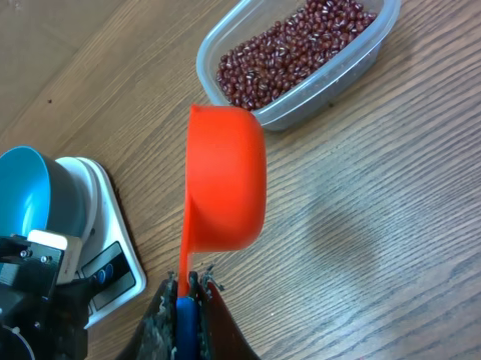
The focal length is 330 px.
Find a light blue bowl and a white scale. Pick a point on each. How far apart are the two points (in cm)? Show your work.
Light blue bowl: at (29, 199), depth ≈ 43.9 cm
White scale: at (109, 263), depth ≈ 37.3 cm
Gap across the image ≈ 14.4 cm
Depth gap = 43.9 − 37.3 = 6.6 cm
Straight-line distance = √(gap across the image² + depth gap²) = √(14.4² + 6.6²) = 15.8 cm
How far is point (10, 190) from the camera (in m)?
0.427
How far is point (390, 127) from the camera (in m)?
0.274
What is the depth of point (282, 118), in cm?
26.8
